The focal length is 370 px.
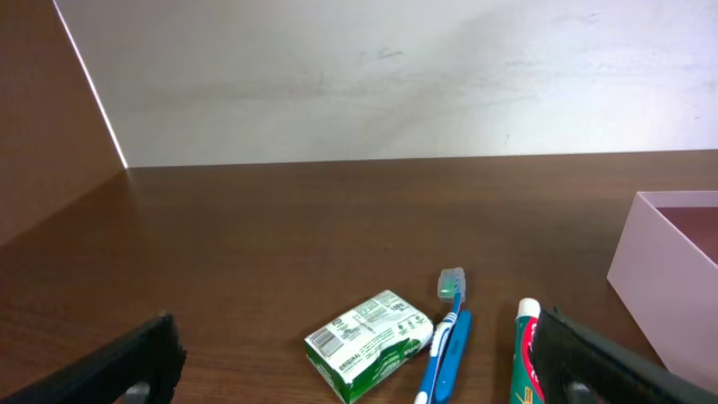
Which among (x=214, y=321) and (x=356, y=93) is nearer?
(x=214, y=321)

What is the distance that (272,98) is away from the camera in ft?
1.994

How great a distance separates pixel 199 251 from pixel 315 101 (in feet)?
0.997

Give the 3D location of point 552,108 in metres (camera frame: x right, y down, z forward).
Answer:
(0.295, -0.145, 0.557)

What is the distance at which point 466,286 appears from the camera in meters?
0.347

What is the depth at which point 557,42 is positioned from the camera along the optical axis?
20.19 inches

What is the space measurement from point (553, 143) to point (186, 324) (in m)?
0.572

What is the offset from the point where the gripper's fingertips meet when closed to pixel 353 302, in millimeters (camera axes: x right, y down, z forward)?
(-5, 60, 246)

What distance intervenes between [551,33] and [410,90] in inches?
8.30

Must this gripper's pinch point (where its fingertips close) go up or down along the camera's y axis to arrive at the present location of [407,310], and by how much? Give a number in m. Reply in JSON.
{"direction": "down", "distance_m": 0.051}

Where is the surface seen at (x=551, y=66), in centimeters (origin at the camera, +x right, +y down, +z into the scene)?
(28.0, -19.9, 52.9)

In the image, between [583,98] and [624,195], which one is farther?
[583,98]

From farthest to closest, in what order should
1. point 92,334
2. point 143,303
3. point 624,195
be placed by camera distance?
point 624,195
point 143,303
point 92,334

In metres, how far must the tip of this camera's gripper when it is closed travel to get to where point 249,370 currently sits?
0.230

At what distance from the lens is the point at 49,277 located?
418mm

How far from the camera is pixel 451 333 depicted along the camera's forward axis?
28.4 cm

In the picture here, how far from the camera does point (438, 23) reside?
1.708 feet

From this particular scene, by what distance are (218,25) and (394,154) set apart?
34.6 cm

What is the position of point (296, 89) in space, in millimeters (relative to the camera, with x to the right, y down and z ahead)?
(-104, -186, 595)

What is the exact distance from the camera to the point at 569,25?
50.0cm

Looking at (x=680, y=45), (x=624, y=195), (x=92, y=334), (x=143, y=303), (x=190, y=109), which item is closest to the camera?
(x=92, y=334)

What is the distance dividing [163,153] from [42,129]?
0.177m

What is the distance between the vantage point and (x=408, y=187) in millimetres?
534

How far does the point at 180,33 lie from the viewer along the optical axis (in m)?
0.576

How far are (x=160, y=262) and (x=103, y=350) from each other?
0.401 metres

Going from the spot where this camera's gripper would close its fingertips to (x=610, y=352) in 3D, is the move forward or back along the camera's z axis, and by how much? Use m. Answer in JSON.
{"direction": "back", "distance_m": 0.026}
